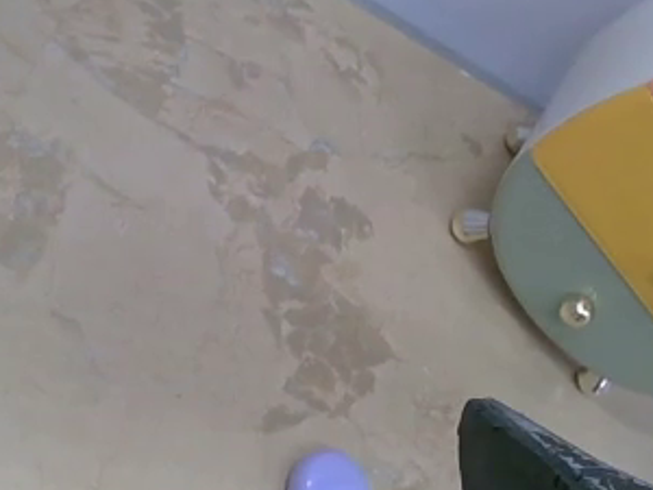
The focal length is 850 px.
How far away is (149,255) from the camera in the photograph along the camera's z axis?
1.460ft

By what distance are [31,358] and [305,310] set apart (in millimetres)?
174

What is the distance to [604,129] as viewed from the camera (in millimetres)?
502

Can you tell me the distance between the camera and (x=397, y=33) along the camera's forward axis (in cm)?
66.4

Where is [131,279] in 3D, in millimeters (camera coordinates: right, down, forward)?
(-102, 18, 434)

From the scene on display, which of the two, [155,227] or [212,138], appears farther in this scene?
[212,138]

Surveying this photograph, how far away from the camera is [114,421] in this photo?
1.308 feet

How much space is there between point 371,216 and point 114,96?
189 mm

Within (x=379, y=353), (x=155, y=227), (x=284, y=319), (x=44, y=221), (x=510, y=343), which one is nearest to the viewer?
(x=44, y=221)

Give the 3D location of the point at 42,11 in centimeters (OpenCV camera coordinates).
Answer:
(-15.6, -12.8, 45.7)

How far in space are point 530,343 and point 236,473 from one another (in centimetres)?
28.1

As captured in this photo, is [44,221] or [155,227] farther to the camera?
[155,227]

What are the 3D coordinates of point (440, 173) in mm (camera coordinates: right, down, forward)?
(82, -52, 635)

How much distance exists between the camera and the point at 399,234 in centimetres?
58.0

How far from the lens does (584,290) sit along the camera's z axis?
0.57 m

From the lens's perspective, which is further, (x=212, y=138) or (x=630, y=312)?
(x=630, y=312)

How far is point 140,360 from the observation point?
419 millimetres

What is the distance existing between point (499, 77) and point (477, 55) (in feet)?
0.10

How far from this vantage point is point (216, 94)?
51.9 centimetres

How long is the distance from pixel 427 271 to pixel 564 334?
0.348 feet

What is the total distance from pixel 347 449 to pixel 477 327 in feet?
0.52

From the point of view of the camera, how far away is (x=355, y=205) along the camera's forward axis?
56.2 centimetres

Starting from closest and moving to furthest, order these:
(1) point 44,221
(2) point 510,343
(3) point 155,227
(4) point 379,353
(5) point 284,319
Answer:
(1) point 44,221 → (3) point 155,227 → (5) point 284,319 → (4) point 379,353 → (2) point 510,343
